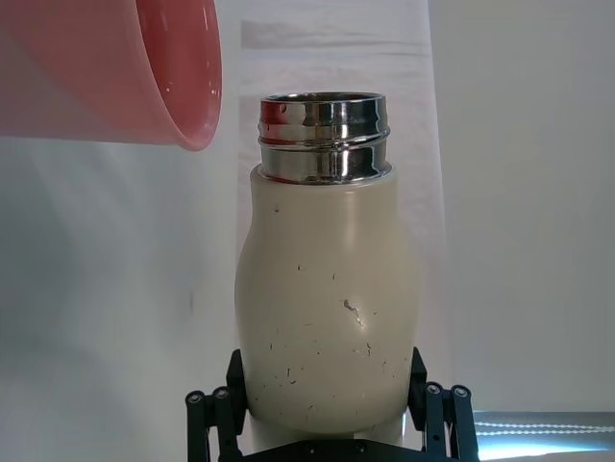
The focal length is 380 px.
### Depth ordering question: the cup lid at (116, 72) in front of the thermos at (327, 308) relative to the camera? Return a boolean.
True

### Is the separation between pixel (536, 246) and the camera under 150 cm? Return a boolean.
True

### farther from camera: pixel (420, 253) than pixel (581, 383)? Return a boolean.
False

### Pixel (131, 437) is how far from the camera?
22.7 cm.

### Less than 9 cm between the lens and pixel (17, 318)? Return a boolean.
False

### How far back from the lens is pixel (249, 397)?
15.2 cm.

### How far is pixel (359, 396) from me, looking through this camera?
13.8 cm.

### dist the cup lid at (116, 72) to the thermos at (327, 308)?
8.8 cm.

